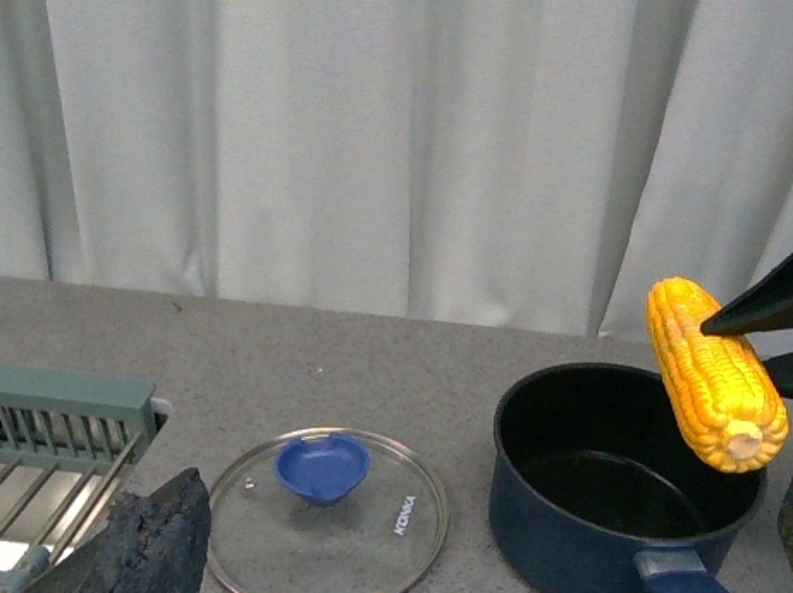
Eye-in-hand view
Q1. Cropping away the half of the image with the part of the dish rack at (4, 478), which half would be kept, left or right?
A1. Right

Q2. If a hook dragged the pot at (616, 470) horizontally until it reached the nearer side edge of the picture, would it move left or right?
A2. Right

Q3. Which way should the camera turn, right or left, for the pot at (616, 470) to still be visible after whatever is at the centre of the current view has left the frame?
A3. Right

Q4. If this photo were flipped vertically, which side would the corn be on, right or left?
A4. Right

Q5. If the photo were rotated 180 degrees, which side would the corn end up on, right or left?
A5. Left

